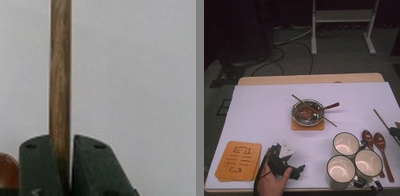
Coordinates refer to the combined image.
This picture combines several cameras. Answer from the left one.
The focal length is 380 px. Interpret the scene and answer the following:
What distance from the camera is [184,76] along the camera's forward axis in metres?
0.21

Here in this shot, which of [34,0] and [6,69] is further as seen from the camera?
[34,0]

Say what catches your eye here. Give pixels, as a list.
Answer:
- single wooden chopstick [60, 34]

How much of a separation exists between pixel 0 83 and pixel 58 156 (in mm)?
110

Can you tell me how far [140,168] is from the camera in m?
0.18

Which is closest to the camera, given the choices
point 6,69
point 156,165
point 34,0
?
point 156,165

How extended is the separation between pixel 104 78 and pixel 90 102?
0.02 m

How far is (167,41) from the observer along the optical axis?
0.746ft

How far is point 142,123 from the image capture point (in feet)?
0.63

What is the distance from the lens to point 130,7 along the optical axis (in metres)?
0.24

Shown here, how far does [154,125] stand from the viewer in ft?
0.63

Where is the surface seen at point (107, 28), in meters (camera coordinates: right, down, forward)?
(0.004, -0.039, 0.230)

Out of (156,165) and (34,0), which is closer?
(156,165)

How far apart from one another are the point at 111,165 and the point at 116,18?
0.16 m

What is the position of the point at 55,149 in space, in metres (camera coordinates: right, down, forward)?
(-0.012, 0.014, 0.102)

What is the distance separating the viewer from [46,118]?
7.46 inches

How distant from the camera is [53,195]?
7.5 cm

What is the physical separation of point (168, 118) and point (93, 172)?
117 millimetres
